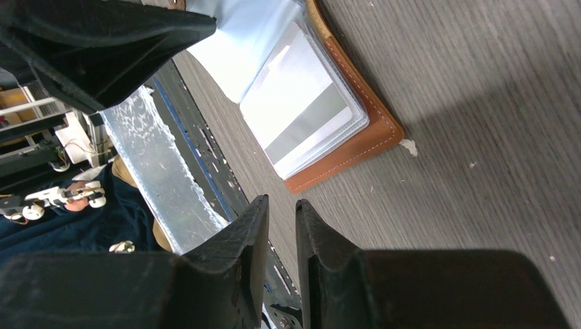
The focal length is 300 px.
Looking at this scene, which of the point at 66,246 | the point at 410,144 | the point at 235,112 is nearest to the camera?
the point at 410,144

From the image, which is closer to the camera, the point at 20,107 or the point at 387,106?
the point at 387,106

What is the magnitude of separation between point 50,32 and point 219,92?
0.509 ft

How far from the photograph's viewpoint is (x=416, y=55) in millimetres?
116

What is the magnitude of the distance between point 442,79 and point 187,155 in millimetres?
305

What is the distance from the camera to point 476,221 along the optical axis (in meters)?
0.128

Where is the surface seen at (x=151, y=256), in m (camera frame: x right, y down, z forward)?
(-0.016, 0.010, 0.034)

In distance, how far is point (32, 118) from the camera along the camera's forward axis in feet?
10.123

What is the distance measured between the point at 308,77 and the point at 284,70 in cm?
1.7

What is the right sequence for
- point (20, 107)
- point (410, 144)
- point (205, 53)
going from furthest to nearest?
1. point (20, 107)
2. point (205, 53)
3. point (410, 144)

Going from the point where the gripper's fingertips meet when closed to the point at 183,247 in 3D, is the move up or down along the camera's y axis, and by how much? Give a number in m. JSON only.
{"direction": "down", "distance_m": 0.152}

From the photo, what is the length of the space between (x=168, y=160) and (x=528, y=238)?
41.7cm

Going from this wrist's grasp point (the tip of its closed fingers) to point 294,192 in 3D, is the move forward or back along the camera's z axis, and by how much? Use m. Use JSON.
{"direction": "forward", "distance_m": 0.065}

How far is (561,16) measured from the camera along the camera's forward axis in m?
0.083

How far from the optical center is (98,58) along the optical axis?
0.455ft

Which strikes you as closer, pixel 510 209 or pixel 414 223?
pixel 510 209

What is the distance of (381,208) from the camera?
0.166 m

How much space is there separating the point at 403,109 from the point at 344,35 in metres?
0.043

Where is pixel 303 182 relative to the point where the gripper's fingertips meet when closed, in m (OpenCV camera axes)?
(0.014, -0.008, 0.048)

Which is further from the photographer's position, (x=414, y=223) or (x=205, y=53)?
(x=205, y=53)

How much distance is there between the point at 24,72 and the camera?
135 mm

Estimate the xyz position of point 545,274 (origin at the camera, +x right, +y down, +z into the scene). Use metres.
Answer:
(0.102, 0.042, 0.116)

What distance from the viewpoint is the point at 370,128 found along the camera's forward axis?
141 millimetres

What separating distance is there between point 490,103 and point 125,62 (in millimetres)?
160

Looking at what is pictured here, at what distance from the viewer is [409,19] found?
4.41 inches

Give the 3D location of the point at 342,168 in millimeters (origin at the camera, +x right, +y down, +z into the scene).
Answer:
(32, 0, 168)

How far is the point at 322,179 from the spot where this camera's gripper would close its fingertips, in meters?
0.044
